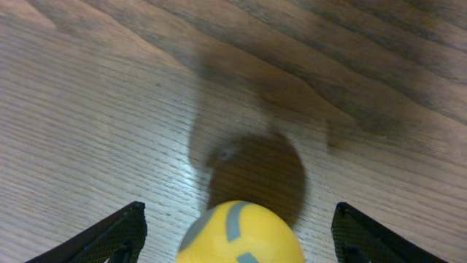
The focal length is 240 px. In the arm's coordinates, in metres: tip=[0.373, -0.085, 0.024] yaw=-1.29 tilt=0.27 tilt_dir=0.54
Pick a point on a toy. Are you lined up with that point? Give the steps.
Toy: pixel (238, 234)
Going straight down, the gripper lands at: (233, 215)
Offset right in the image ≈ 0.003 m
Offset up in the image ≈ -0.005 m
Image right, in the arm's axes = (cos(yaw), sin(yaw)) = (cos(-1.29), sin(-1.29)) = (0.277, -0.961)
Image up, in the arm's axes = (-sin(yaw), cos(yaw)) = (0.961, 0.277)
Move = offset right × image right + offset up × image up = 0.003 × (0.277, -0.961) + (-0.005) × (0.961, 0.277) = (-0.004, -0.004) m
Goal = tip + move = (0.373, -0.085) + (-0.004, -0.004) = (0.369, -0.089) m
Length of the move = √((-0.004)² + (-0.004)²) = 0.006 m
Lined up (within 0.02 m)? 0.006 < 0.02, so yes
